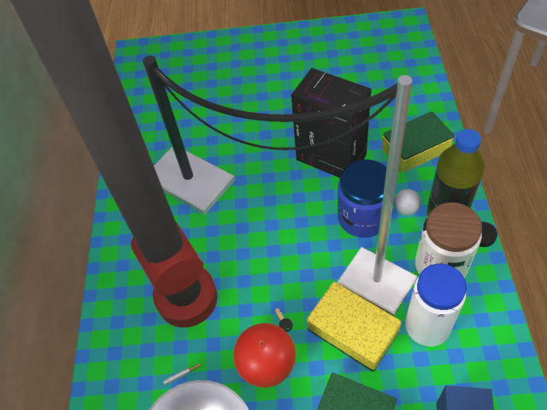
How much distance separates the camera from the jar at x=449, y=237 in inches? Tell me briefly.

Somewhere near 29.4 in.

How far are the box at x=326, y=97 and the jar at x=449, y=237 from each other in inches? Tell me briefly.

Looks like 10.4 in.

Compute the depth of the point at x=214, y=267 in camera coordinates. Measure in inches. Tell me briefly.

34.7 in from the camera.

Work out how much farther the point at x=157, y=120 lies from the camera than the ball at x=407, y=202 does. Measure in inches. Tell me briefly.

About 7.2 in.

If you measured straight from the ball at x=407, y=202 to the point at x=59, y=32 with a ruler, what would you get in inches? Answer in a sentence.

The distance is about 23.0 in.

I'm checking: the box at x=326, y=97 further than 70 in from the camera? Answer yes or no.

no

